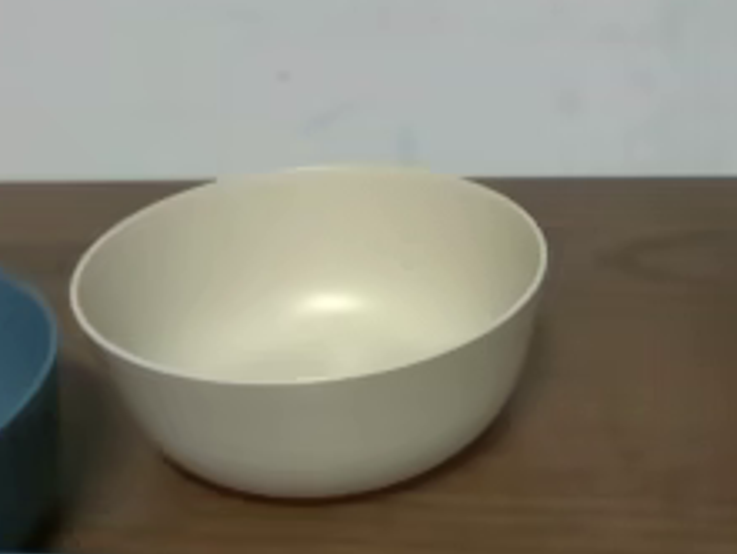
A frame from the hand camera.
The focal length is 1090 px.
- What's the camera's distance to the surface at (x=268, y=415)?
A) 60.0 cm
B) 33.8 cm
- B
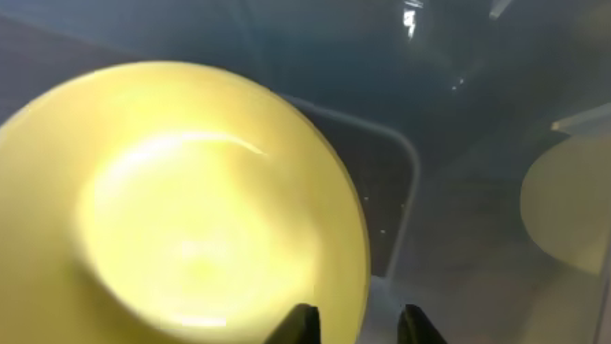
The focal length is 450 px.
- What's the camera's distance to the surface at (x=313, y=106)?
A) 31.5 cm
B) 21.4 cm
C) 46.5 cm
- B
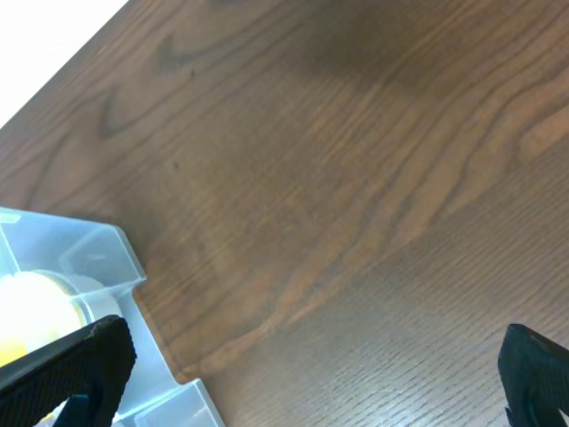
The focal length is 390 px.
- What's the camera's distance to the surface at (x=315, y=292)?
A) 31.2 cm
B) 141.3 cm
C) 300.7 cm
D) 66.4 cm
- A
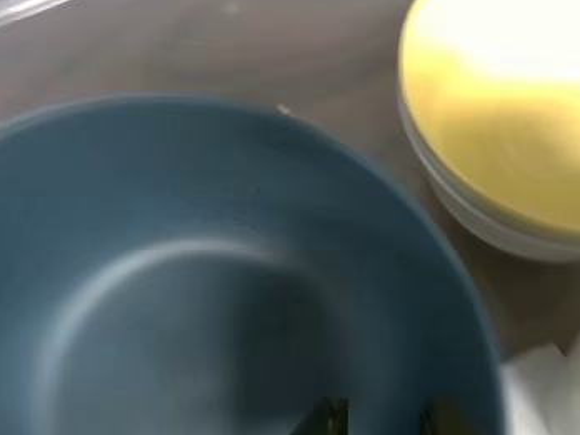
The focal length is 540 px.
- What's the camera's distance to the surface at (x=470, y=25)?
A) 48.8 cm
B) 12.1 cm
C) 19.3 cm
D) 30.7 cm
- C
